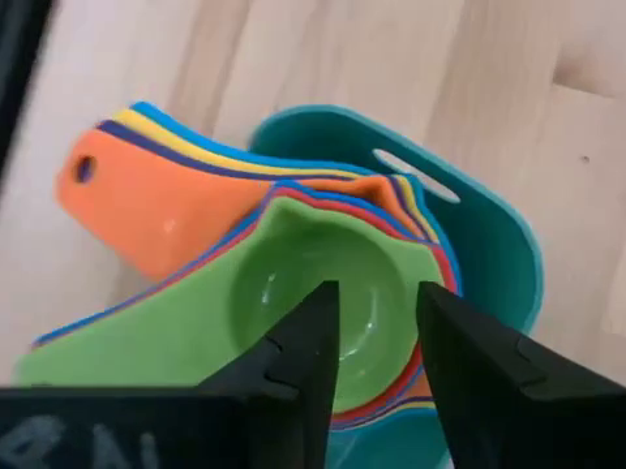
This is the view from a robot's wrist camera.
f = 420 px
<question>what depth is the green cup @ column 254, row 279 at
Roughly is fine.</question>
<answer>roughly 13 centimeters</answer>
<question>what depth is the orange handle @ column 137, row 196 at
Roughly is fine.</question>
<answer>roughly 14 centimeters</answer>
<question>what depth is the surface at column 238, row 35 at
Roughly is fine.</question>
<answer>roughly 21 centimeters</answer>
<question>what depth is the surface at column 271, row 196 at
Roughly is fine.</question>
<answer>roughly 13 centimeters</answer>
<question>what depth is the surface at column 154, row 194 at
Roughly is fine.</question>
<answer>roughly 14 centimeters</answer>
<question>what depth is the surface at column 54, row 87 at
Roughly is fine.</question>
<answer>roughly 23 centimeters</answer>
